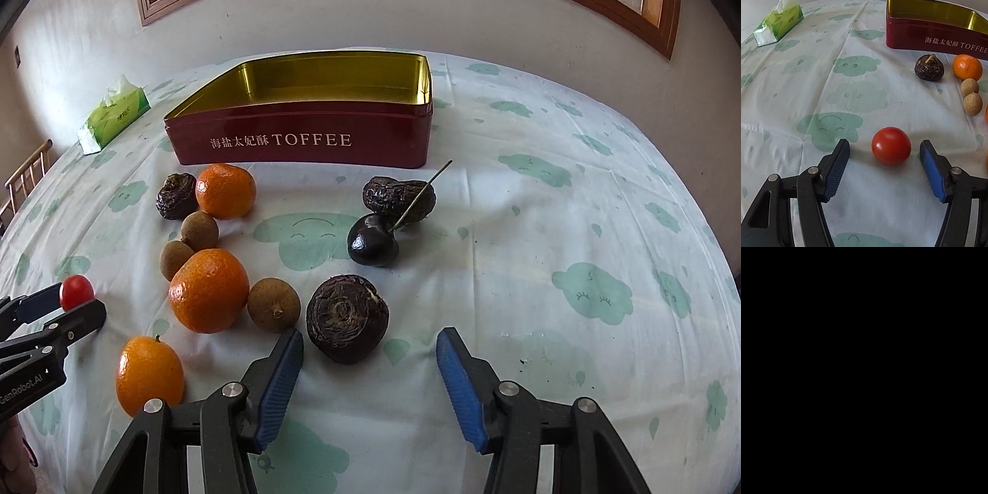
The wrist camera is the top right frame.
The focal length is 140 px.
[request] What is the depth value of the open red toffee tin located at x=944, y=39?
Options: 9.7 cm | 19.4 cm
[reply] 19.4 cm
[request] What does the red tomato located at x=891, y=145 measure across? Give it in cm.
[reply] 3.1 cm
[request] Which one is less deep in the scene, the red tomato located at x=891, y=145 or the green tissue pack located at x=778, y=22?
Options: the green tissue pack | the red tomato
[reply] the red tomato
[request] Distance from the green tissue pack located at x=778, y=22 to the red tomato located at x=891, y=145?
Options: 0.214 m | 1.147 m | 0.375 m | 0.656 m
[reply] 0.375 m
